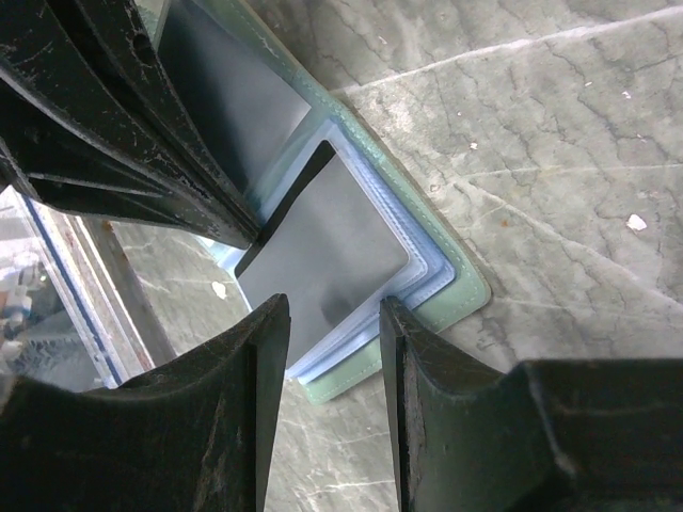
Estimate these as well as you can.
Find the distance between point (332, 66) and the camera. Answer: ~5.7 inches
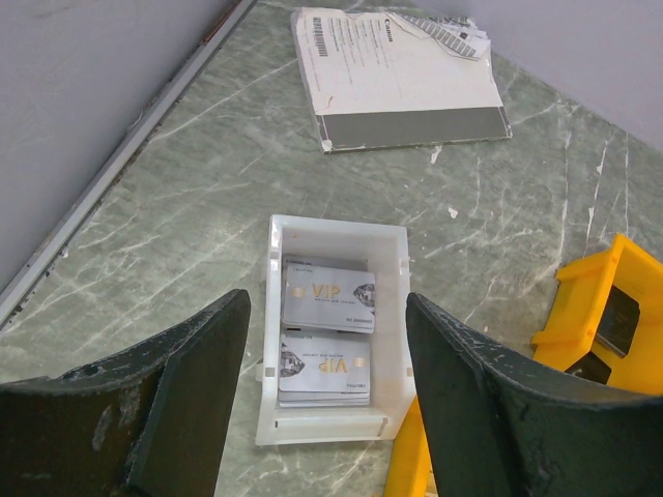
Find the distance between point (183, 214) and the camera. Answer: ~15.4 inches
